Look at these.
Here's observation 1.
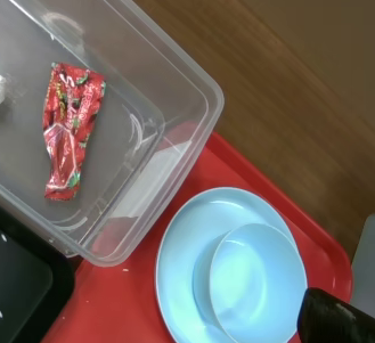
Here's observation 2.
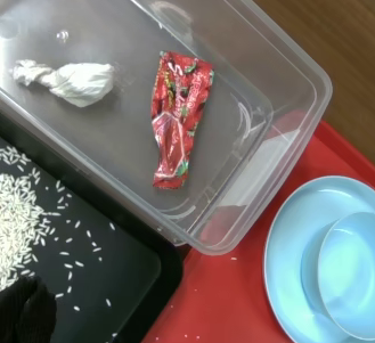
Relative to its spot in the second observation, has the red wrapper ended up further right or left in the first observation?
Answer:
Left.
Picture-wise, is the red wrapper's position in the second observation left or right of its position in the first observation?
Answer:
Right.
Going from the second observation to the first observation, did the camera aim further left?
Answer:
No.
